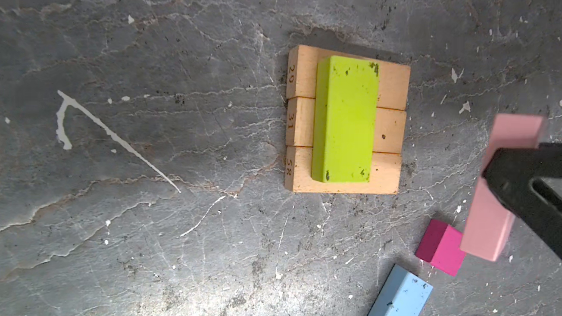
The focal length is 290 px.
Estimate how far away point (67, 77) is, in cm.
13.6
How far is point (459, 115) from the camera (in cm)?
21.4
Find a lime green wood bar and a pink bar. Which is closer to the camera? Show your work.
Lime green wood bar: pixel (348, 77), depth ~ 15.0 cm
Pink bar: pixel (517, 129), depth ~ 11.9 cm
Depths: 11.9 < 15.0
Closer: pink bar
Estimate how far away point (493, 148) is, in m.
0.12
